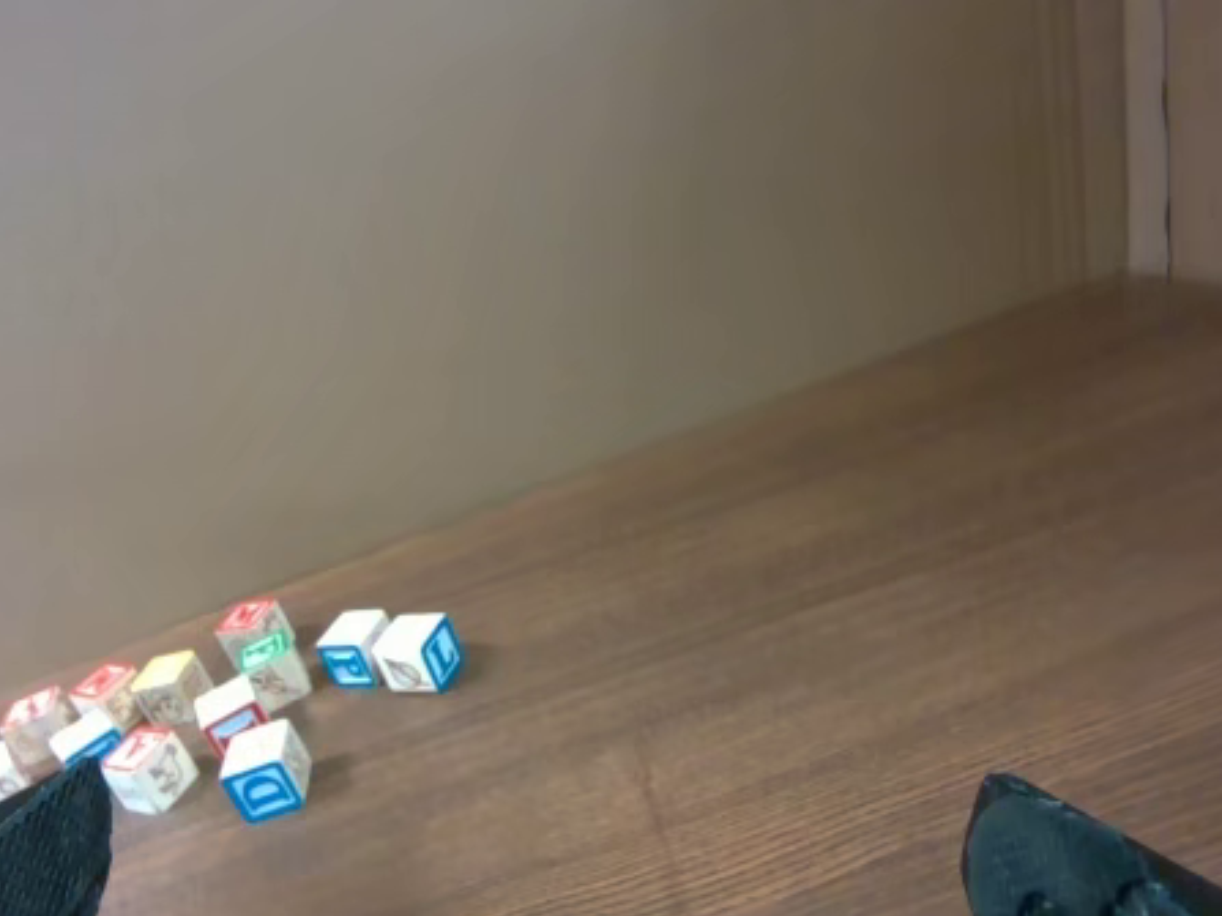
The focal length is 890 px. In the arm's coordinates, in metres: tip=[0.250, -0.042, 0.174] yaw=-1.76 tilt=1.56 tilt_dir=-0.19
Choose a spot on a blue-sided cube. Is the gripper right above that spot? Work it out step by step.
Blue-sided cube: pixel (348, 641)
Going straight down, the gripper lands: below the image
Error right in the image ~ -0.160 m
Error up in the image ~ 0.326 m
Image right, in the arm's axes = (cos(yaw), sin(yaw)) = (cos(-1.76), sin(-1.76)) = (-0.188, -0.982)
Image up, in the arm's axes = (-sin(yaw), cos(yaw)) = (0.982, -0.188)
Move = error right * image right + error up * image up = -0.160 * (-0.188, -0.982) + 0.326 * (0.982, -0.188) = (0.350, 0.096) m
Target = tip + move = (0.250, -0.042) + (0.350, 0.096) = (0.600, 0.054) m
Length of the move = sqrt(0.350**2 + 0.096**2) = 0.363 m
Lined up (within 0.02 m)? 0.363 >= 0.02, so no
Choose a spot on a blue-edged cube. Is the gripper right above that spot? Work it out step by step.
Blue-edged cube: pixel (263, 775)
Going straight down, the gripper lands: below the image
Error right in the image ~ -0.185 m
Error up in the image ~ 0.238 m
Image right, in the arm's axes = (cos(yaw), sin(yaw)) = (cos(-1.76), sin(-1.76)) = (-0.188, -0.982)
Image up, in the arm's axes = (-sin(yaw), cos(yaw)) = (0.982, -0.188)
Move = error right * image right + error up * image up = -0.185 * (-0.188, -0.982) + 0.238 * (0.982, -0.188) = (0.268, 0.137) m
Target = tip + move = (0.250, -0.042) + (0.268, 0.137) = (0.518, 0.095) m
Length of the move = sqrt(0.268**2 + 0.137**2) = 0.301 m
Lined up (within 0.02 m)? 0.301 >= 0.02, so no
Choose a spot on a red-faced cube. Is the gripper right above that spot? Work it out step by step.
Red-faced cube: pixel (228, 709)
Going straight down, the gripper lands: below the image
Error right in the image ~ -0.218 m
Error up in the image ~ 0.289 m
Image right, in the arm's axes = (cos(yaw), sin(yaw)) = (cos(-1.76), sin(-1.76)) = (-0.188, -0.982)
Image up, in the arm's axes = (-sin(yaw), cos(yaw)) = (0.982, -0.188)
Move = error right * image right + error up * image up = -0.218 * (-0.188, -0.982) + 0.289 * (0.982, -0.188) = (0.325, 0.160) m
Target = tip + move = (0.250, -0.042) + (0.325, 0.160) = (0.575, 0.118) m
Length of the move = sqrt(0.325**2 + 0.160**2) = 0.362 m
Lined up (within 0.02 m)? 0.362 >= 0.02, so no
